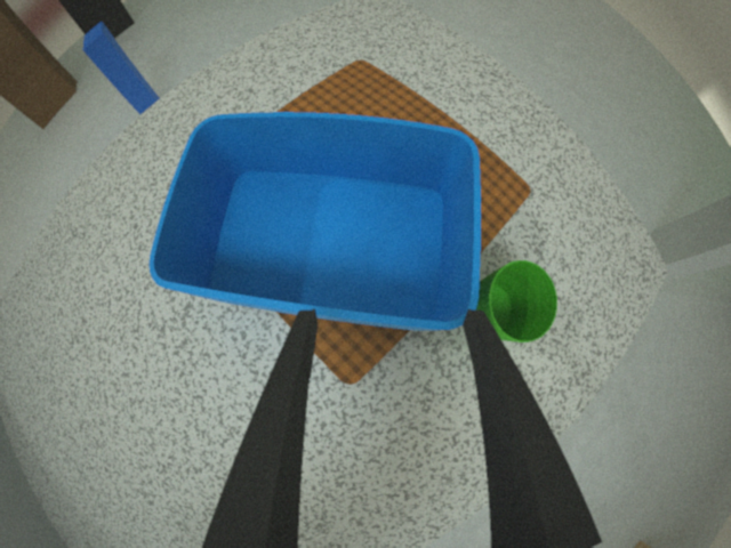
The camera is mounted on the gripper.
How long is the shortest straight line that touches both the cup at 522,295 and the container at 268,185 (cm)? 1.4
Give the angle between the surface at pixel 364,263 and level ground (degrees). 0
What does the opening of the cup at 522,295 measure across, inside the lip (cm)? 5.2
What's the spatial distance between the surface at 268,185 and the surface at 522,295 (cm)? 23.9
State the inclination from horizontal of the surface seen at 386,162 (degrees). 90
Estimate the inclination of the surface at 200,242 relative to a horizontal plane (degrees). 90
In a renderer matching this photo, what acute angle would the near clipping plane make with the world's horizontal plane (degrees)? 11
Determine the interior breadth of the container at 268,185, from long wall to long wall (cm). 12.1
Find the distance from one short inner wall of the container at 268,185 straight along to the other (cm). 19.6
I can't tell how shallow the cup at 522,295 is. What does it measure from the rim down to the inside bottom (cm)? 6.3
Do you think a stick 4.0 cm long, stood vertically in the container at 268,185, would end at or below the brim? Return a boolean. true
